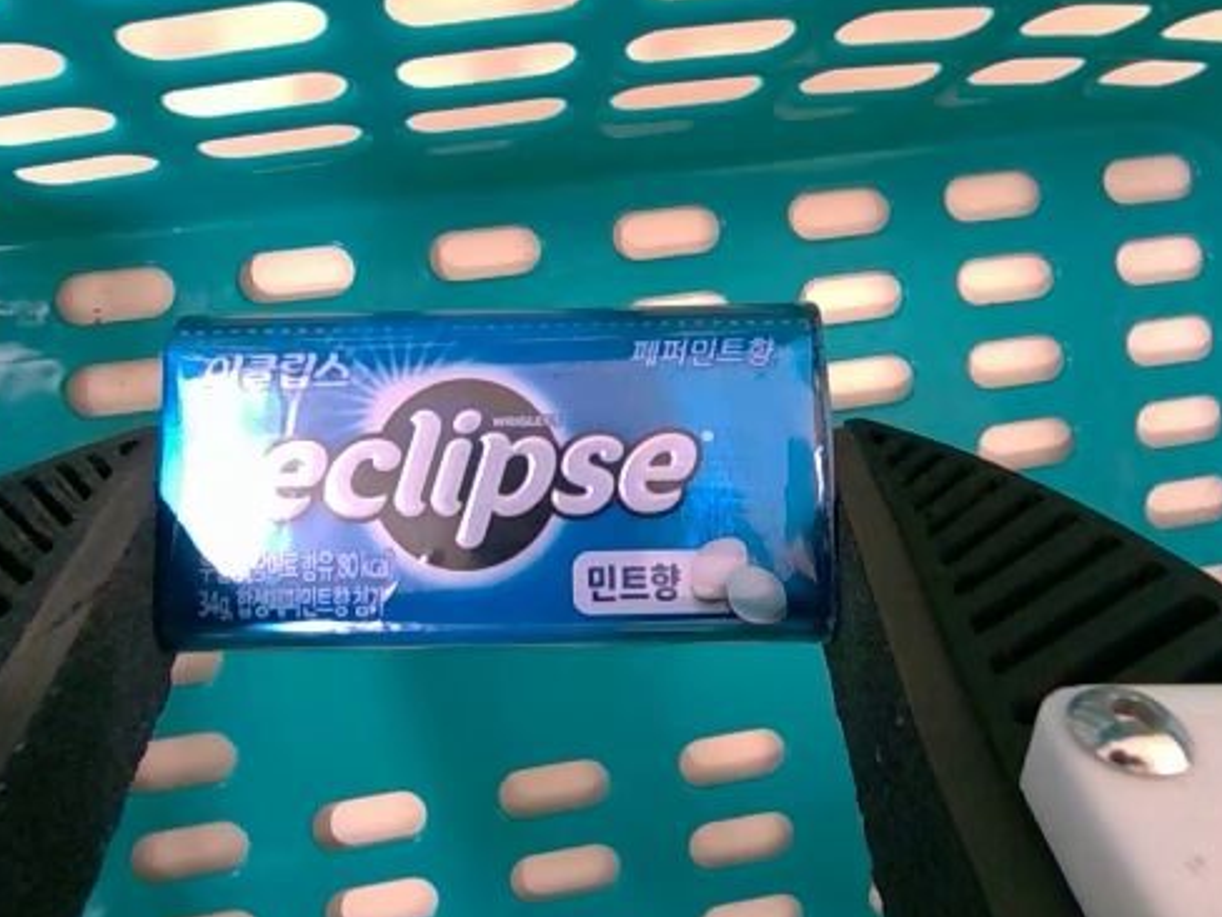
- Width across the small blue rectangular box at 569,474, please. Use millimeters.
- 35 mm.
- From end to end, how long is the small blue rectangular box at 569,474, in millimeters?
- 73 mm.
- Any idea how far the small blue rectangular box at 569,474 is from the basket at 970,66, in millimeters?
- 118 mm.
